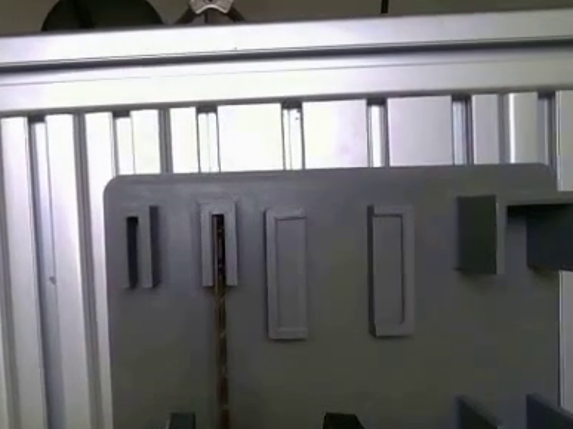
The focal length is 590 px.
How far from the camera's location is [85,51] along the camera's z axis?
0.265 m

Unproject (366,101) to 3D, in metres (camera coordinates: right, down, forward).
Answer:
(0.036, -0.052, 0.282)

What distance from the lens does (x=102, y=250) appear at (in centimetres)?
26.4

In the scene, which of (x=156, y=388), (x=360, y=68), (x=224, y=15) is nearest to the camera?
(x=156, y=388)

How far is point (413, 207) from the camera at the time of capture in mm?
273

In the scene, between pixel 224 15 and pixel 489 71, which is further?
pixel 224 15

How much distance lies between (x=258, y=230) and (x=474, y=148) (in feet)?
0.356

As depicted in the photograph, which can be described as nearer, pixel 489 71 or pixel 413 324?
pixel 413 324

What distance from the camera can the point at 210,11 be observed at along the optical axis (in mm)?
781

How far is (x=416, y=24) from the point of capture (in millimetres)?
284

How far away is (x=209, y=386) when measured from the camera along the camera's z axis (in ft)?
0.859

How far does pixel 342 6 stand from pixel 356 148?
882mm

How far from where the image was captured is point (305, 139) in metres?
0.277

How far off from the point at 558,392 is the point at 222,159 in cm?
19.2

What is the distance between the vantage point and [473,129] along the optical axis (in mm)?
287

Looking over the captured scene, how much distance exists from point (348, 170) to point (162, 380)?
12.8 cm

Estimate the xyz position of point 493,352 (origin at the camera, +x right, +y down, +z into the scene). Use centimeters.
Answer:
(9.5, 6.4, 27.8)
